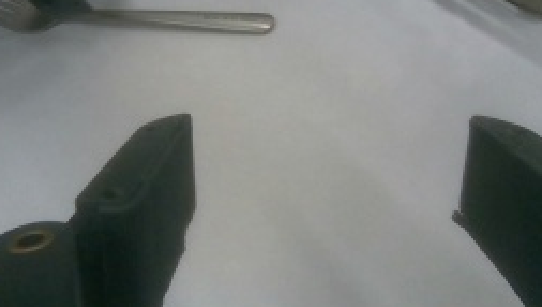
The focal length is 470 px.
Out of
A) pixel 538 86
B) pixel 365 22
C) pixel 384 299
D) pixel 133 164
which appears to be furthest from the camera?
pixel 365 22

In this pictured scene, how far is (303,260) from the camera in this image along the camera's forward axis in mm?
178

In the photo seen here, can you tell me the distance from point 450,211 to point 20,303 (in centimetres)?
15.6

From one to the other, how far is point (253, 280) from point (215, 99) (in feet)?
0.29

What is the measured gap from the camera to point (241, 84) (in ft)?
0.73

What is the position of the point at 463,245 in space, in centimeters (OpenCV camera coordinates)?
(7.0, 3.3, 17.1)

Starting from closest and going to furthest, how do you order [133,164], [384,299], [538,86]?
[133,164] → [384,299] → [538,86]

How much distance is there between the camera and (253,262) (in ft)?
0.59

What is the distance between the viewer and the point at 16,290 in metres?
0.06

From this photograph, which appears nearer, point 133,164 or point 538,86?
point 133,164

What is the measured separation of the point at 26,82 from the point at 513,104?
0.24 m

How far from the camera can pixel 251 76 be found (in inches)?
8.90

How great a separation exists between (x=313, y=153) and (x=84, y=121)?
114 mm

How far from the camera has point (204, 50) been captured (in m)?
0.24

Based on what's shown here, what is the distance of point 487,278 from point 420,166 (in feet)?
0.16

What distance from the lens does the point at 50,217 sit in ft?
0.68

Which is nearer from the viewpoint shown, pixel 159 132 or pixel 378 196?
pixel 159 132

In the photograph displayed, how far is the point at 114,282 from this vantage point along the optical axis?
7.1cm

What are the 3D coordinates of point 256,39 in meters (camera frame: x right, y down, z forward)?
(-0.008, -0.059, 0.237)

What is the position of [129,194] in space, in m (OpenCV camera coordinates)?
(-0.021, 0.006, 0.071)

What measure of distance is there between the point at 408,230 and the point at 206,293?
79 mm

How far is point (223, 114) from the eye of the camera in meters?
0.22
